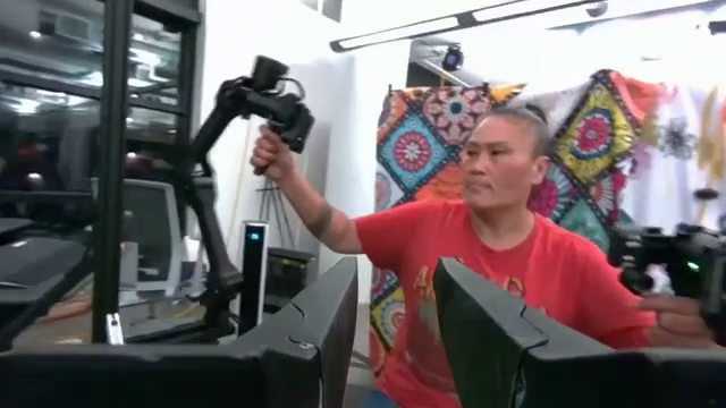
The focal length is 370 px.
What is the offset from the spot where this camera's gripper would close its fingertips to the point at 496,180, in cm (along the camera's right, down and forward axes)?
(26.3, -7.6, 66.2)

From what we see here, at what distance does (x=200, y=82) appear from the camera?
9.707 feet

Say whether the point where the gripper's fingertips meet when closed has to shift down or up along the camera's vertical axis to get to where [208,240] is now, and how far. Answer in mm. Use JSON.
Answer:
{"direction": "down", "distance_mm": 59}

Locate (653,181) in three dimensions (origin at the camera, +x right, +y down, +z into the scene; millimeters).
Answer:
(1116, -102, 1410)

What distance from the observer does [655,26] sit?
3163mm

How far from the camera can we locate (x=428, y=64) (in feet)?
13.69

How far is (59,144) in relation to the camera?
8.781 feet

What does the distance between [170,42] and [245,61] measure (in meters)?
0.62

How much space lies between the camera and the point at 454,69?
417.4 centimetres

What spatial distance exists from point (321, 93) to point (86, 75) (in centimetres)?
181.5

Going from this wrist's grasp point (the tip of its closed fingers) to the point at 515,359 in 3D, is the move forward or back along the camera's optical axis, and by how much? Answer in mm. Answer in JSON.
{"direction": "back", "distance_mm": 46}

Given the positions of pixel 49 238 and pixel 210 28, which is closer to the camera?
pixel 49 238

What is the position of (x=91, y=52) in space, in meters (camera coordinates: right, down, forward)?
(-2.049, -1.158, 2.704)

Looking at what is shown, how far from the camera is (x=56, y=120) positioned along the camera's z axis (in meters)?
2.64

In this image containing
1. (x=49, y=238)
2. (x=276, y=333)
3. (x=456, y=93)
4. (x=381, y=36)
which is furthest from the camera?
(x=381, y=36)

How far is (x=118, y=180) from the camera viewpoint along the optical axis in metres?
0.71

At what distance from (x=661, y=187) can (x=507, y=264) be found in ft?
3.50

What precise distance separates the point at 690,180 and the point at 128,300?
8.426 feet

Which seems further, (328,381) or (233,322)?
(233,322)

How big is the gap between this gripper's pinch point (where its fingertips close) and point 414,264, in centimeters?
76.5

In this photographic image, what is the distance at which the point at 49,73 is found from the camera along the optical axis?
2579 mm

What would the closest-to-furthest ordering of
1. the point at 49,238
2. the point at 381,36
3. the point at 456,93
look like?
the point at 49,238 → the point at 456,93 → the point at 381,36

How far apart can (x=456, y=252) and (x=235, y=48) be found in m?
2.87

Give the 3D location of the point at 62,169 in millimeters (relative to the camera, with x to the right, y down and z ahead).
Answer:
(-2258, -287, 2702)

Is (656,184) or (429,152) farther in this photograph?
(429,152)

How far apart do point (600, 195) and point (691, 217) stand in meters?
0.30

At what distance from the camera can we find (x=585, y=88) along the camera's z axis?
4.997ft
